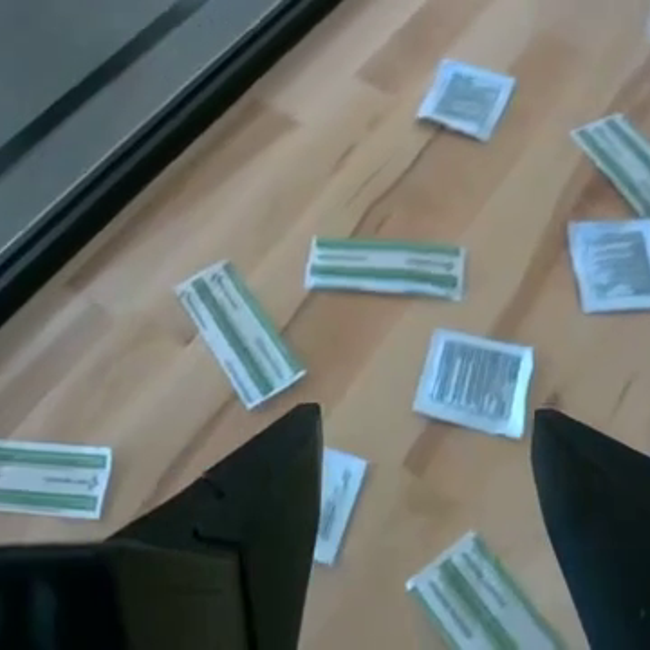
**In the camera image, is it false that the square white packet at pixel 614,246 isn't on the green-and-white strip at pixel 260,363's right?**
Yes.

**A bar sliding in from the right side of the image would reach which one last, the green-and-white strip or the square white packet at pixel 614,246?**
The green-and-white strip.

